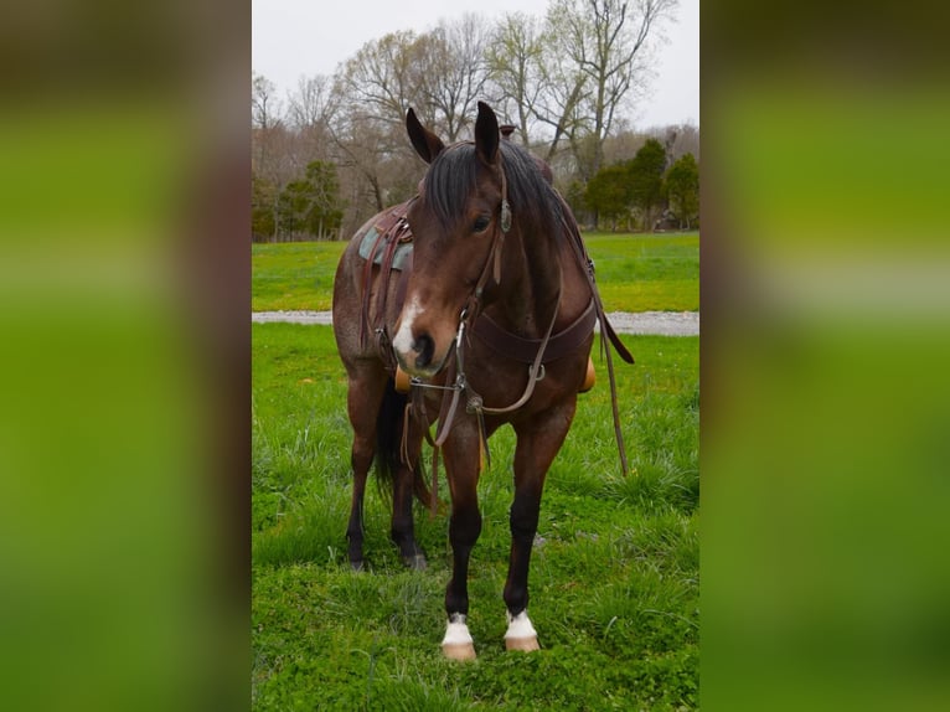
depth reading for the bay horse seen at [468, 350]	10.8 ft
